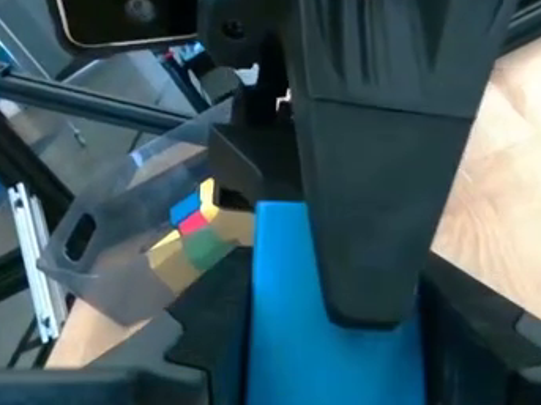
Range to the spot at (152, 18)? 14.8cm
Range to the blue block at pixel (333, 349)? 8.6cm
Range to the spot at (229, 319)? 7.4cm
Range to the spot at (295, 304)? 8.8cm
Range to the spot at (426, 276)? 8.8cm
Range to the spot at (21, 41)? 442.1cm
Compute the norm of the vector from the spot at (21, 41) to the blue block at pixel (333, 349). 506.3cm
